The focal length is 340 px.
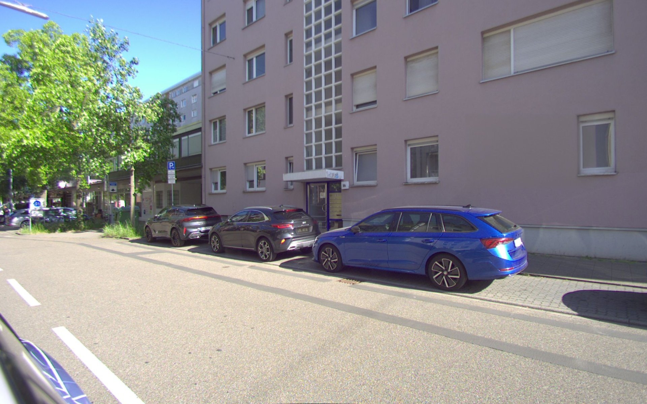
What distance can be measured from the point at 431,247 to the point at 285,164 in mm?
10126

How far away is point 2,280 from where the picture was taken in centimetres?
707

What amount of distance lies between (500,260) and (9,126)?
38856 millimetres

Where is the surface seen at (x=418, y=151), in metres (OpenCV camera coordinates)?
(3.86, -1.87, 12.99)

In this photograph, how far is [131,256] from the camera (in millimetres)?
10815

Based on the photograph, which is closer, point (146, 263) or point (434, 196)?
point (146, 263)

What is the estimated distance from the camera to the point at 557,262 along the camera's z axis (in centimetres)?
767

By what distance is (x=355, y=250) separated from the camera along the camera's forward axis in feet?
23.6

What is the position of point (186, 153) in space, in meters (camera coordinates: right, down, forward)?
(-10.07, -3.50, 25.72)

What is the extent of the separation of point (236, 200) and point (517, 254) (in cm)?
1425

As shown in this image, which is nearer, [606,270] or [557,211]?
[606,270]

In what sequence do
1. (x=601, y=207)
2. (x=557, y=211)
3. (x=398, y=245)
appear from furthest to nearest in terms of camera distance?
(x=557, y=211)
(x=601, y=207)
(x=398, y=245)

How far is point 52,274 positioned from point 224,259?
4.10 meters

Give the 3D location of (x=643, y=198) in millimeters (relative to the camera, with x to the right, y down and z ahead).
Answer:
(7169, -62, 7417)

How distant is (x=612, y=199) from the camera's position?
7761 mm

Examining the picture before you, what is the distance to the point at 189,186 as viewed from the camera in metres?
28.9

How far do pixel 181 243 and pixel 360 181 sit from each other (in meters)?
7.19

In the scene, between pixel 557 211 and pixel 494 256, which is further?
pixel 557 211

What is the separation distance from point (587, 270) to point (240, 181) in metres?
14.5

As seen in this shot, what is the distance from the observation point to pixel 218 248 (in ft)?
35.8

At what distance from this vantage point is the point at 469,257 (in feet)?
18.6

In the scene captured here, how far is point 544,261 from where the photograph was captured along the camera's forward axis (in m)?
7.74

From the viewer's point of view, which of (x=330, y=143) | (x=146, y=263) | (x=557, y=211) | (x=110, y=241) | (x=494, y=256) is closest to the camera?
(x=494, y=256)
